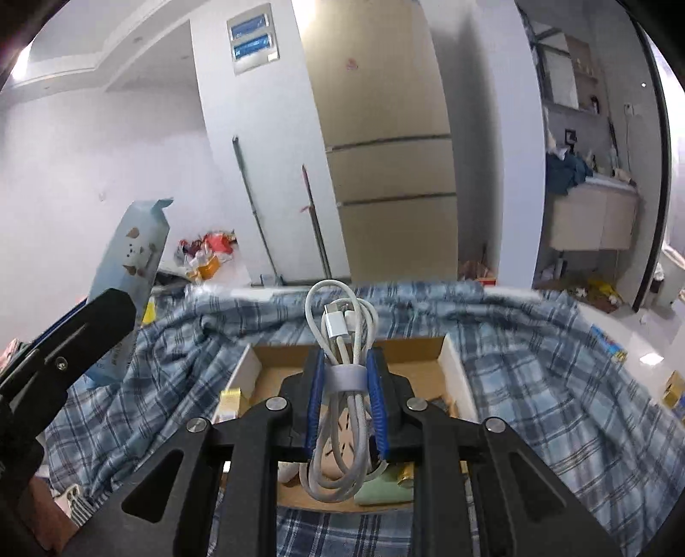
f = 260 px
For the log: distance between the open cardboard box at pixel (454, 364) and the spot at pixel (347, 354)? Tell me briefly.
roughly 17.1 centimetres
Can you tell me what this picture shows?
A black gripper with blue-padded fingers holds a bundled white cable above an open box on a plaid cloth, with a white-walled room behind.
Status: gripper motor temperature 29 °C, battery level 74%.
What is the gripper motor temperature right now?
The gripper motor temperature is 29 °C.
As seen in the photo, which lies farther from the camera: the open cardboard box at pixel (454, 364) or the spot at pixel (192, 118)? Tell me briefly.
The spot at pixel (192, 118) is the more distant one.
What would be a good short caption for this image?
Gripper holding a coiled white cable
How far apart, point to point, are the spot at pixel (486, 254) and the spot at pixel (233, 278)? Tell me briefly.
About 213.5 centimetres apart.
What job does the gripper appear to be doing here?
Moving a bundled cable at a box
